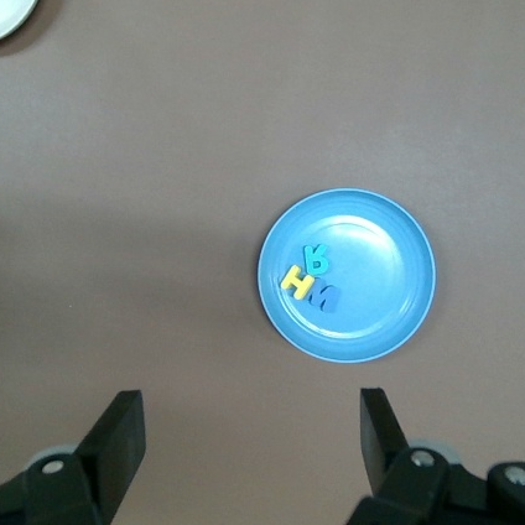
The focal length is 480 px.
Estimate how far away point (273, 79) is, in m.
0.556
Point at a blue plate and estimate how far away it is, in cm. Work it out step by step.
Position in the image: (346, 259)
Endpoints: (284, 213), (408, 337)
Apparent span = √((408 − 284)² + (337 − 213)²) = 175 px
Physical span ≈ 19.6 cm
Depth = focal length × physical span / apparent span = 480 × 19.6 / 175 = 53.8 cm
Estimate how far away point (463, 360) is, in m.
0.551
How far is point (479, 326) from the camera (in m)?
0.548
